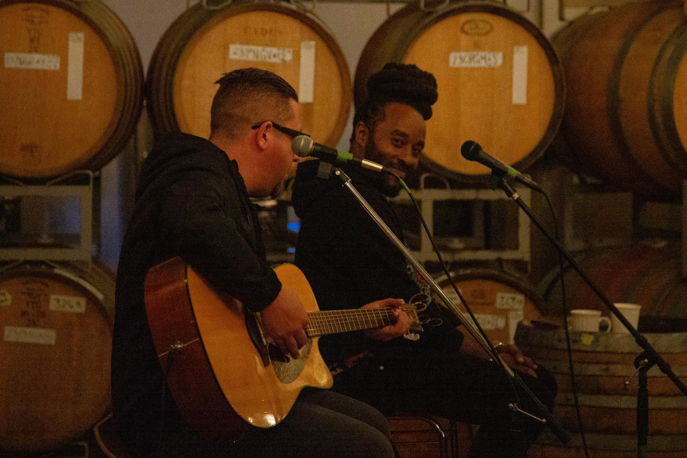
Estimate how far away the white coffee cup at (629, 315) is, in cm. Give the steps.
Edge pixels: (626, 303), (626, 333)
Actual size across the line of sight ≈ 11.3 cm
Size in the image = 333 − 303 = 30 px
Focal length ≈ 1440 px
Distance = focal length × actual size ÷ size in the image = 1440 × 11.3 ÷ 30 = 542.4 cm
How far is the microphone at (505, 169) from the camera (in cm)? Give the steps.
Edge pixels: (463, 142), (542, 192)
Actual size across the line of sight ≈ 25.7 cm
Size in the image = √((542 − 463)² + (192 − 142)²) = 93 px
Distance = focal length × actual size ÷ size in the image = 1440 × 25.7 ÷ 93 = 397.9 cm
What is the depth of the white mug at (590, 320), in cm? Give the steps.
Edge pixels: (570, 320), (611, 321)
Actual size across the line of sight ≈ 15.0 cm
Size in the image = √((611 − 570)² + (321 − 320)²) = 41 px
Distance = focal length × actual size ÷ size in the image = 1440 × 15.0 ÷ 41 = 526.8 cm
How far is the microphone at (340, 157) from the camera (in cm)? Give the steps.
Edge pixels: (291, 147), (395, 170)
Actual size across the line of sight ≈ 27.4 cm
Size in the image = √((395 − 291)² + (170 − 147)²) = 107 px
Distance = focal length × actual size ÷ size in the image = 1440 × 27.4 ÷ 107 = 368.7 cm
